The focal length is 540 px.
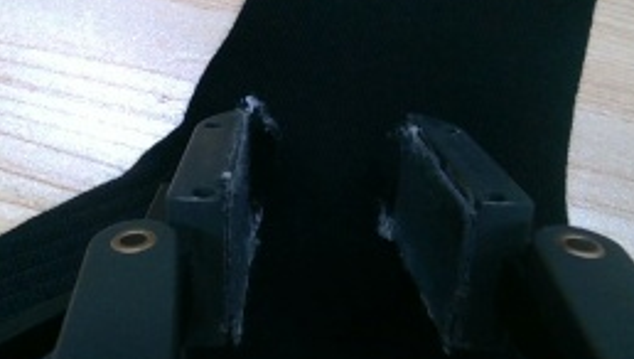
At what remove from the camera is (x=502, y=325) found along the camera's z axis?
74 millimetres

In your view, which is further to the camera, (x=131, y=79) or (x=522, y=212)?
(x=131, y=79)

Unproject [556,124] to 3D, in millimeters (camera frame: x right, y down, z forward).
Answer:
(50, -12, 115)

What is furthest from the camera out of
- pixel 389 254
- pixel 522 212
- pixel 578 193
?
pixel 578 193

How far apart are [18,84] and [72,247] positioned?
0.049 meters

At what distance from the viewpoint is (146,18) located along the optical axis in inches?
4.92

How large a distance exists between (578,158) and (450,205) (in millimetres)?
59

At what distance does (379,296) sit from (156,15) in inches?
3.31

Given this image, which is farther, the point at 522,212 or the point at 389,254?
the point at 389,254

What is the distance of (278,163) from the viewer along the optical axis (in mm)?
100

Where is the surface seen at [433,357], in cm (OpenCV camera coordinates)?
(1.8, 2.8, 8.9)

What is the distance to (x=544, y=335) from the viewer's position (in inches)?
2.50

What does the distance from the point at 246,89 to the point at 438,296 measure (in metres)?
0.054

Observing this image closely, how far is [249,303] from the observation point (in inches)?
3.54

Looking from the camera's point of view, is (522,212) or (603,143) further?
(603,143)

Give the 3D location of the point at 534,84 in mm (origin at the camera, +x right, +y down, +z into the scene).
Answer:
(46, -20, 116)

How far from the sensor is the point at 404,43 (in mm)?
117

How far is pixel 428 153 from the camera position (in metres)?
0.087

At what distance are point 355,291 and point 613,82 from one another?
0.086 metres

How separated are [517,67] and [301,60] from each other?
0.047m

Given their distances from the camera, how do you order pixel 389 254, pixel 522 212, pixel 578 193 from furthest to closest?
pixel 578 193, pixel 389 254, pixel 522 212

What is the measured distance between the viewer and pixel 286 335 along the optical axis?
0.089 m

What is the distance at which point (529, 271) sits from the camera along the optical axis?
2.69 inches
